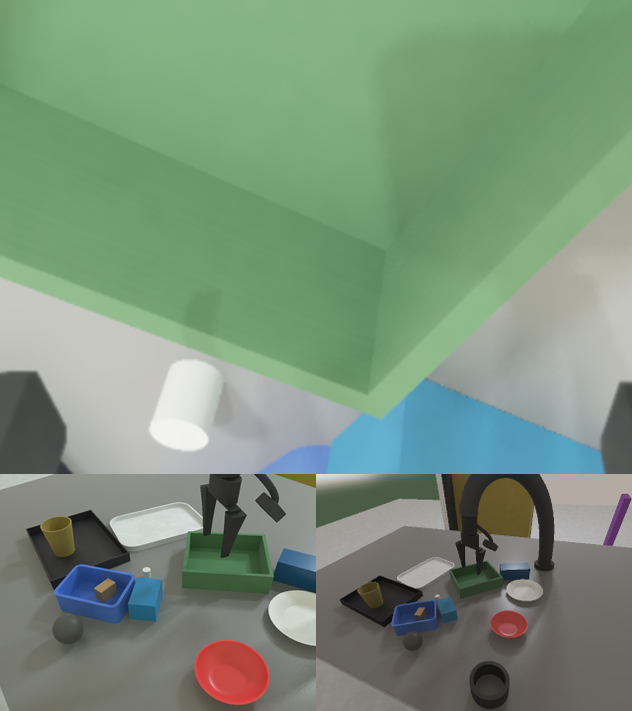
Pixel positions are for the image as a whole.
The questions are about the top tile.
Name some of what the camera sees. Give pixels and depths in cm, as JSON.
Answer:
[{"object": "cap", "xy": [188, 405], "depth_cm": 26.5}]

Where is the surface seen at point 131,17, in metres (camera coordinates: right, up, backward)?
(-0.040, 0.047, -0.180)

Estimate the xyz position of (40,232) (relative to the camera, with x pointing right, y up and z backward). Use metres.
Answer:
(-0.058, 0.001, -0.180)

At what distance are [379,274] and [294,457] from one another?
0.389 feet

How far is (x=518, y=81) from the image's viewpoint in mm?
176

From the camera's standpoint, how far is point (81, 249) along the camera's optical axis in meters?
0.181

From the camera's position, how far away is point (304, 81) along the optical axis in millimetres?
185

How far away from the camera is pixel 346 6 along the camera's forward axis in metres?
0.170

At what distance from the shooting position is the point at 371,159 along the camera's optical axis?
199mm

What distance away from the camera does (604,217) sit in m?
0.204

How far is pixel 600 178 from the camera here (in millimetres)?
134

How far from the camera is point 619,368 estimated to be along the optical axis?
0.810ft
